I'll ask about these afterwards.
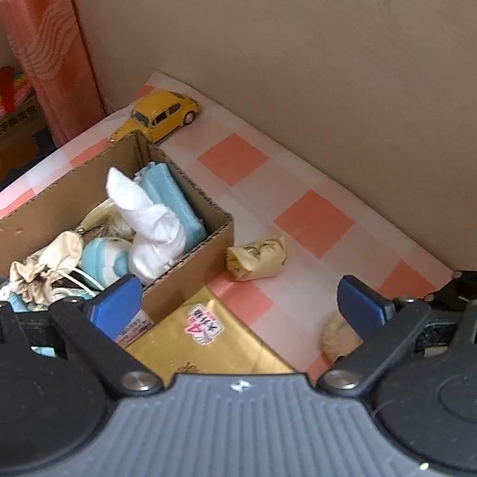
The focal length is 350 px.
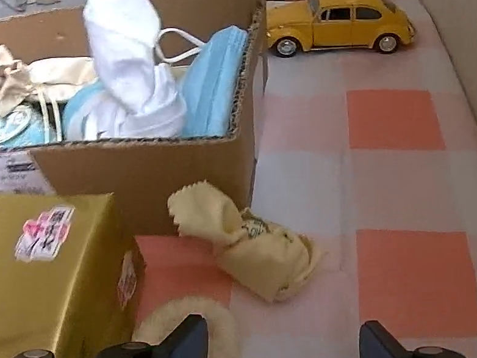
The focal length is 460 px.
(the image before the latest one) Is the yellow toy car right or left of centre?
left
